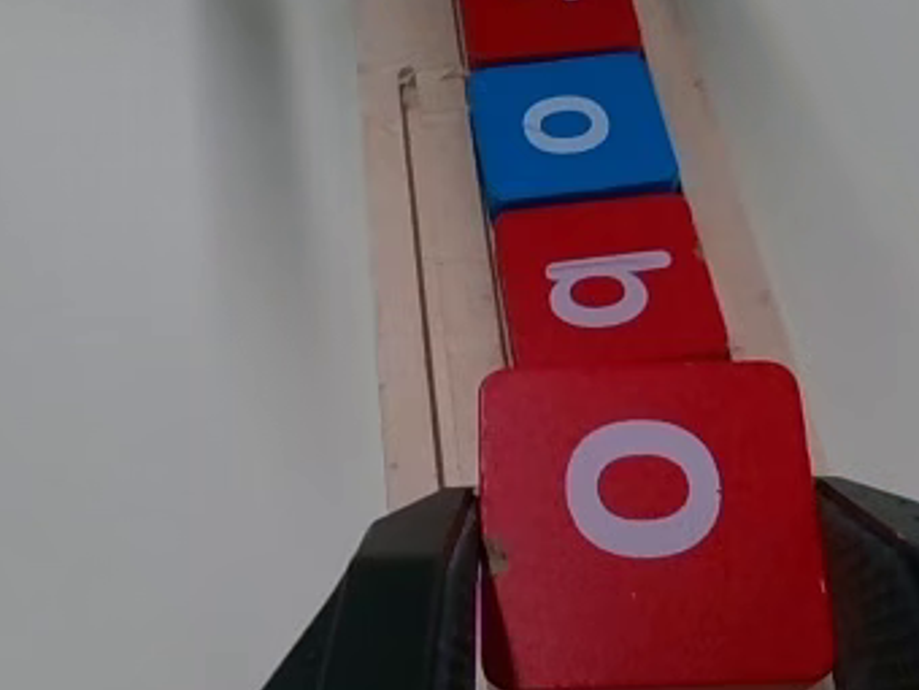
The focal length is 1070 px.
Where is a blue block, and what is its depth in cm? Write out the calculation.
Pixel: (566, 128)
Edges: (477, 143), (661, 116)
Size in the image = √((661 - 477)² + (143 - 116)²) = 186 px
Real size ≈ 3.1 cm
Depth = focal length · real size / size in the image = 1070 · 3.1 / 186 = 17.8 cm
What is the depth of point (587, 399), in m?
0.103
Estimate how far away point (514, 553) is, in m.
0.096
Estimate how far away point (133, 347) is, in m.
0.168
